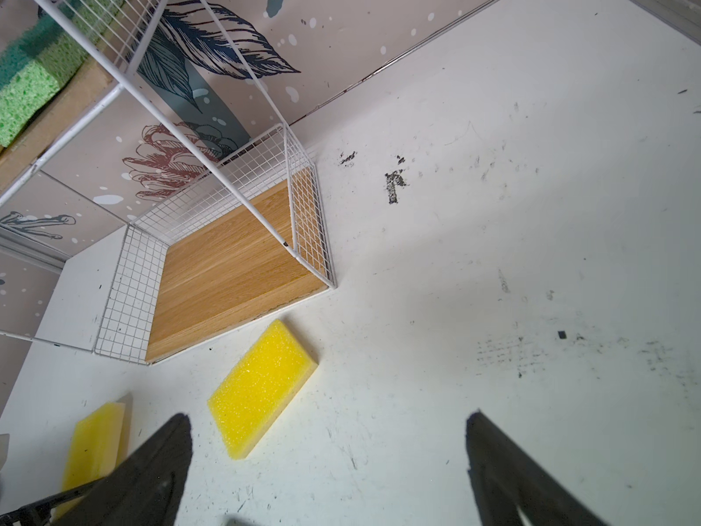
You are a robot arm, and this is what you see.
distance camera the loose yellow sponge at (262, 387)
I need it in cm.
Approximately 29.4 cm

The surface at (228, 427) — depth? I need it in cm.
Approximately 29.1 cm

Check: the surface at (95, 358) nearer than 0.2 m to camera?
No

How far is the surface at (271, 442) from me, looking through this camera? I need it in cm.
Approximately 28.8 cm

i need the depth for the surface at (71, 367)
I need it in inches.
Approximately 19.4 in

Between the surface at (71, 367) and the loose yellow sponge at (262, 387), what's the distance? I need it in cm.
Approximately 45.9 cm

